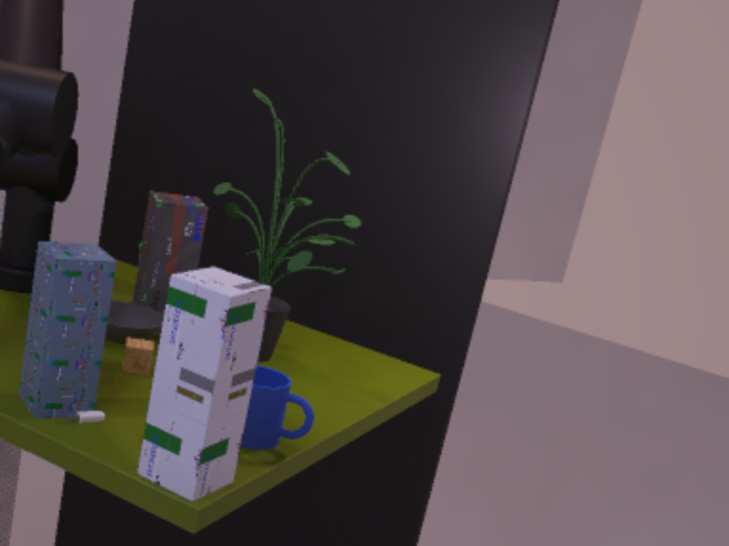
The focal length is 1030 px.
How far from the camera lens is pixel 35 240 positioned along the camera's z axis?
1.543m

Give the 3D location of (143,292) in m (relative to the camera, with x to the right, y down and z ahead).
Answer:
(-0.324, 0.027, 1.490)

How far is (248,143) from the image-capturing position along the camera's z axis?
1756 millimetres

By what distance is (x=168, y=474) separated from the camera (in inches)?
40.37

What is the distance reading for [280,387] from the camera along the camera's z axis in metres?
1.216

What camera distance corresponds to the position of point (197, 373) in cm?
99.5

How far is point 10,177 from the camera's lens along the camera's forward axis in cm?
150.5

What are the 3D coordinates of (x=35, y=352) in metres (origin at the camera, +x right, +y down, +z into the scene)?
(-0.368, 0.089, 1.121)

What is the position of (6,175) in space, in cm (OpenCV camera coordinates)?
(-53.6, -14.7, 150.4)

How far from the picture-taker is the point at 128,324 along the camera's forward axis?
4.830 feet

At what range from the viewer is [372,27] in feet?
5.375

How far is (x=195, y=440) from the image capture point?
100.5 centimetres
